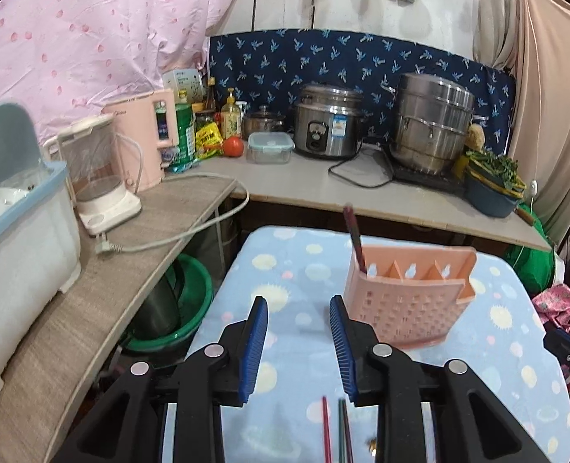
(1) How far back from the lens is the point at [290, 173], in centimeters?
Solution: 74.5 cm.
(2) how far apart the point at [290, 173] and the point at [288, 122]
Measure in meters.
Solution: 0.473 m.
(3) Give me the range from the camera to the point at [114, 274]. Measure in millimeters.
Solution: 334 mm.
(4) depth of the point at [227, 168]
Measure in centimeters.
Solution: 76.8 cm.
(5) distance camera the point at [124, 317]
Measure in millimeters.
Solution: 275 mm.
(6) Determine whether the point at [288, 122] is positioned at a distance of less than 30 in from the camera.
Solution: No.
